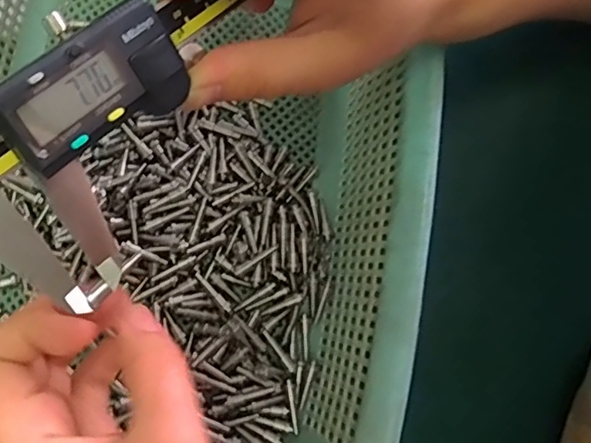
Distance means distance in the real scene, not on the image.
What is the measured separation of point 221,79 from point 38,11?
6.63 inches

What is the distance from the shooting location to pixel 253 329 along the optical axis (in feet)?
0.934

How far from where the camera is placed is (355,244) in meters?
0.280

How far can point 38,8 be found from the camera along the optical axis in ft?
0.916

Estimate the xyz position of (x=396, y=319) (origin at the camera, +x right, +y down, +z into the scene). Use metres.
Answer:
(0.038, 0.038, 0.241)

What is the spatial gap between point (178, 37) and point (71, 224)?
7.0 cm

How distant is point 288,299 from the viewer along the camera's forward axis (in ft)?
0.944

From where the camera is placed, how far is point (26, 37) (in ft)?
0.910

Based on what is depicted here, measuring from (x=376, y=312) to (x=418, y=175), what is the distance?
0.060 meters

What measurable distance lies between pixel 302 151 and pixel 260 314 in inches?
3.55

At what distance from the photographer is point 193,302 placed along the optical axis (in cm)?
27.7

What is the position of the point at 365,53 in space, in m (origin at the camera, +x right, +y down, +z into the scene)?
(0.023, -0.058, 0.196)

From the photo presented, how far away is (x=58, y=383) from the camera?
0.208 m

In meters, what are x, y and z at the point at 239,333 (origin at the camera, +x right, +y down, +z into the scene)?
(-0.029, 0.053, 0.277)

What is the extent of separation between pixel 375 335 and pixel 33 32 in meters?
0.231

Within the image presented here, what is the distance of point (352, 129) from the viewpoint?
301 mm

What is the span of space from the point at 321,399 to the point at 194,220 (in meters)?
0.104

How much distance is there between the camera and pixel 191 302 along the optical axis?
276 millimetres
